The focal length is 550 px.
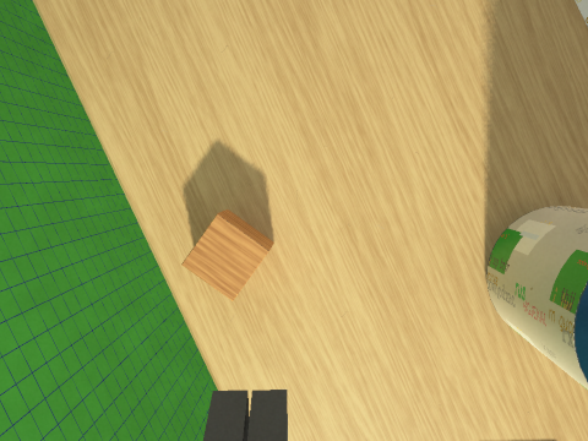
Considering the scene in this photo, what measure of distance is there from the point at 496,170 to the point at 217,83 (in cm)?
15.7

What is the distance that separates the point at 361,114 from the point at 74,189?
416 millimetres

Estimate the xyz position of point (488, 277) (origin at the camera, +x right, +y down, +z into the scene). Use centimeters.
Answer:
(10.3, 3.0, 28.9)

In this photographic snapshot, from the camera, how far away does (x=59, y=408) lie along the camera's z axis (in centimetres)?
41.7

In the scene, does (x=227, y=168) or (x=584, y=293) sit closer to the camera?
(x=584, y=293)

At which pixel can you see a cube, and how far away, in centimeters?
(228, 254), 27.0 centimeters

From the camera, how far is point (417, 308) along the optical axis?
30.0 centimetres

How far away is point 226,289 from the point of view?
27.2 cm

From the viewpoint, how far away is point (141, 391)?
551 mm

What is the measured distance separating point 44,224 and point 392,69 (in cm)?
37.0

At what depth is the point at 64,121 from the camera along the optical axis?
0.65 m

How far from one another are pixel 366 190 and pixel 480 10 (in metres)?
0.11

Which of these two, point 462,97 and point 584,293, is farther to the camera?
point 462,97

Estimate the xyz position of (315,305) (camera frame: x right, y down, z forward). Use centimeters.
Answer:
(1.2, 4.7, 30.2)

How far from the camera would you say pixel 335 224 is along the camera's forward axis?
0.977 ft

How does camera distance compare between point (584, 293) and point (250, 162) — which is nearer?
point (584, 293)

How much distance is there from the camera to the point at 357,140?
29.3 cm

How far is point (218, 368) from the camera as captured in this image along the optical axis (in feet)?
1.01
